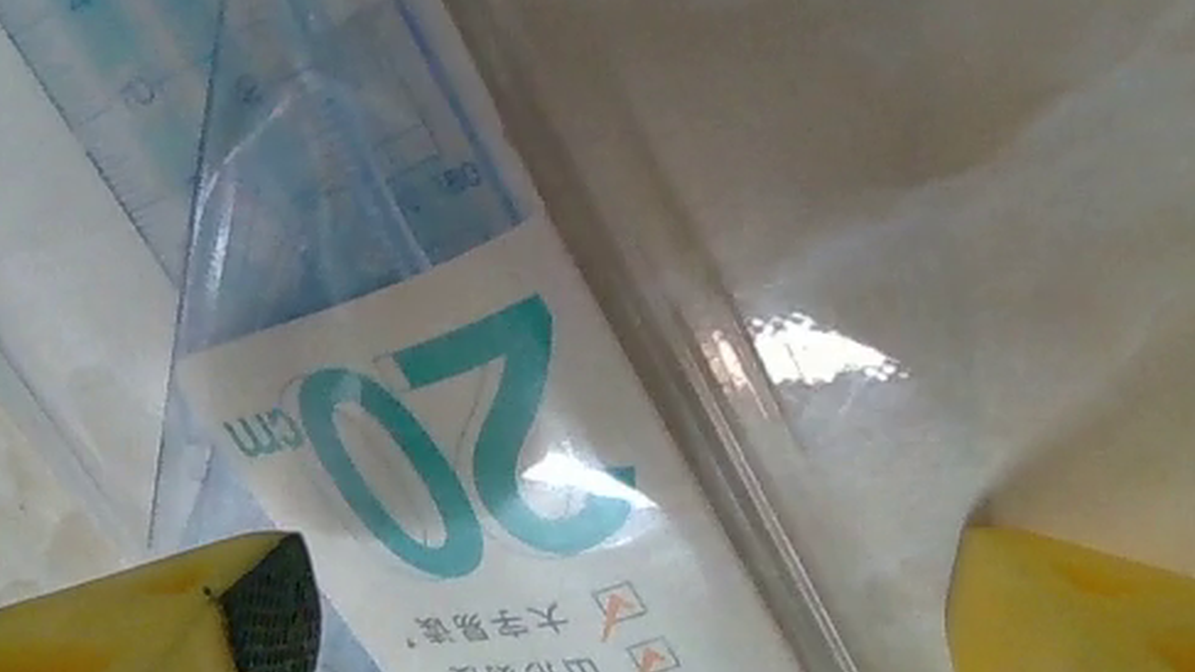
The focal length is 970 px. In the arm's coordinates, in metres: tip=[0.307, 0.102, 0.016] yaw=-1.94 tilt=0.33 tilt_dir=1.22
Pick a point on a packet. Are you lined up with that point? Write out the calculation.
Packet: at (457, 454)
Spot straight below the gripper: (632, 581)
Error right in the image ≈ -0.017 m
Error up in the image ≈ 0.013 m
Image right, in the arm's axes = (cos(yaw), sin(yaw)) = (cos(-1.94), sin(-1.94)) = (-0.361, -0.933)
Image up, in the arm's axes = (-sin(yaw), cos(yaw)) = (0.933, -0.361)
Move = error right × image right + error up × image up = -0.017 × (-0.361, -0.933) + 0.013 × (0.933, -0.361) = (0.018, 0.011) m
Target = tip + move = (0.307, 0.102) + (0.018, 0.011) = (0.325, 0.113) m
Length of the move = √(0.018² + 0.011²) = 0.021 m
Lined up (within 0.02 m)? 0.021 ≥ 0.02, so no
